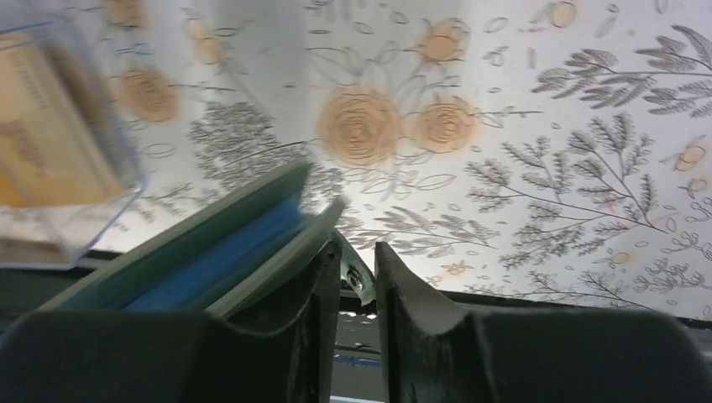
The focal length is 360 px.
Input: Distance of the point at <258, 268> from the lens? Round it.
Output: Its depth is about 10 cm.
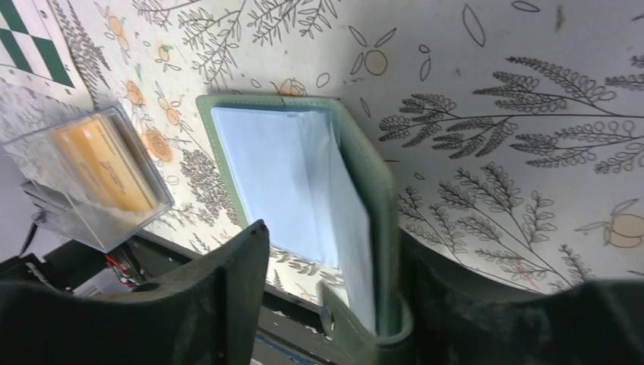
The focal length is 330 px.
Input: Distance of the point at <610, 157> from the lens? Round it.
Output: Its depth is about 10 cm.
